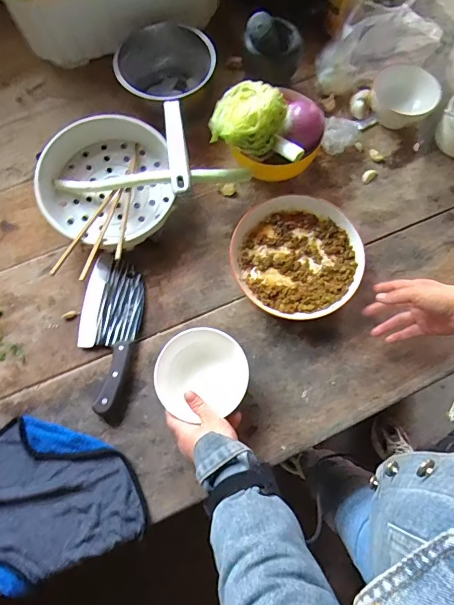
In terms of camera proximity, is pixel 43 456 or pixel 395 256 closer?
pixel 43 456

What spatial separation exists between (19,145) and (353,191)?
0.607 m

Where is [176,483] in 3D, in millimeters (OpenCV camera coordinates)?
(-72, 259, 571)

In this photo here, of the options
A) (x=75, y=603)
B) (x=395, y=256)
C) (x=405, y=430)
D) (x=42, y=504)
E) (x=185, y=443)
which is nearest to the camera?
(x=185, y=443)

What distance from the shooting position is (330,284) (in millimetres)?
631

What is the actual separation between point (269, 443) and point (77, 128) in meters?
0.572

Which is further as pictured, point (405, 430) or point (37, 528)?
point (405, 430)

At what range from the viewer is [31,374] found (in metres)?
0.609

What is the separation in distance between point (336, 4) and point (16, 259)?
70.7 centimetres

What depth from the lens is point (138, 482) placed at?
22.48 inches

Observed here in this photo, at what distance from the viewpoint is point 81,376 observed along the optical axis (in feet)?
1.997

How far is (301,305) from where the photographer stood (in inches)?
24.35

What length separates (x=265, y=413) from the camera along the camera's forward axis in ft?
1.957

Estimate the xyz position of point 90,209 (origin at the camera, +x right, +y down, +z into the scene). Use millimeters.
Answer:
(-229, -157, 669)

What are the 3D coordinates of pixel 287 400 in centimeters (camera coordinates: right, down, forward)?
(9.1, 14.7, 59.9)

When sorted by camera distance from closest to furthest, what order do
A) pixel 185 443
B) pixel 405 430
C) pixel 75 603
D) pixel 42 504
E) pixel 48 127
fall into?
pixel 185 443, pixel 42 504, pixel 48 127, pixel 405 430, pixel 75 603

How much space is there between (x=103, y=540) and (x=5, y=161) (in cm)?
64.8

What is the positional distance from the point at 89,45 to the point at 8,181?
0.293 m

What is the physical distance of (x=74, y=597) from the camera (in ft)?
4.324

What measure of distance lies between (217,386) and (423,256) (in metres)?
0.401

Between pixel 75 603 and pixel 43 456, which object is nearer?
pixel 43 456

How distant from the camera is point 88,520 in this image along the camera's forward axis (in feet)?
1.831

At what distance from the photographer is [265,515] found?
1.316 ft
